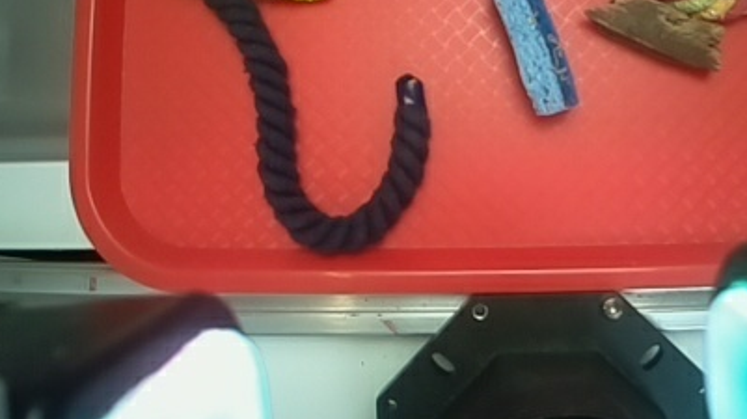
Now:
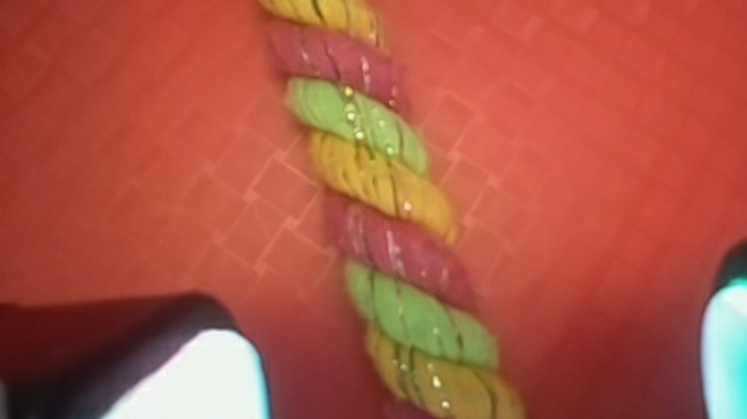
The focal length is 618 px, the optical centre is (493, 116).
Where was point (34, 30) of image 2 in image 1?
out of view
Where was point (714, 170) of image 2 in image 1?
out of view
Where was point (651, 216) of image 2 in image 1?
out of view
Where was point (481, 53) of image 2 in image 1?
out of view
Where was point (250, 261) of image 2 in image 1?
out of view
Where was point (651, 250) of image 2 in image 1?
out of view
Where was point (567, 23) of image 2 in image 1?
out of view
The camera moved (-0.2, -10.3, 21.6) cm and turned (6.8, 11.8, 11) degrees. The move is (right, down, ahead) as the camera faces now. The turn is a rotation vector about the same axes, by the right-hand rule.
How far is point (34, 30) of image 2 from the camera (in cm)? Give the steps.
Same point in image 1: out of view, so can't triangulate
Depth ≈ 10.2 cm
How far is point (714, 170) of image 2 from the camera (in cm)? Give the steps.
Same point in image 1: out of view, so can't triangulate
Depth ≈ 11.6 cm
